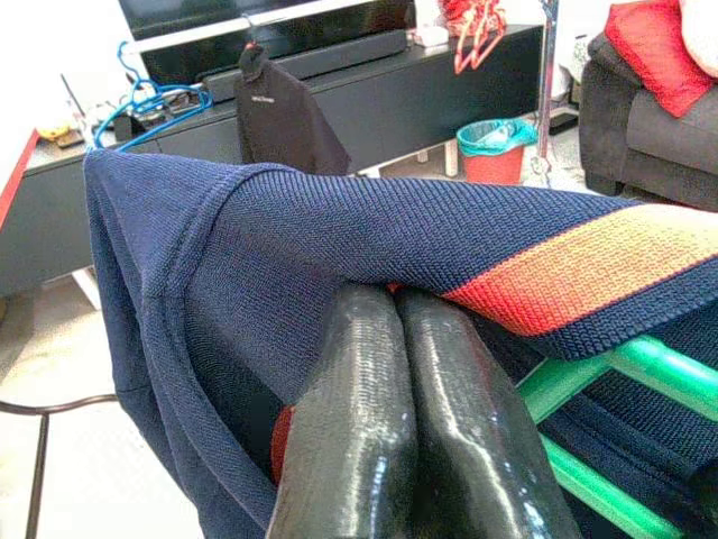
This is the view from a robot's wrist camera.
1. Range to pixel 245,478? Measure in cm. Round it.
13 centimetres.
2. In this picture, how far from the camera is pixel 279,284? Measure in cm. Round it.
10 centimetres.
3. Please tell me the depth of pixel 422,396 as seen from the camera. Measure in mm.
57 millimetres.
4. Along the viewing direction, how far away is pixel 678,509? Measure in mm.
91 millimetres.
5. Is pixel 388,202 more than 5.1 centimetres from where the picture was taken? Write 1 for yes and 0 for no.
1
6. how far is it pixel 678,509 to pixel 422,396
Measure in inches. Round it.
3 inches.
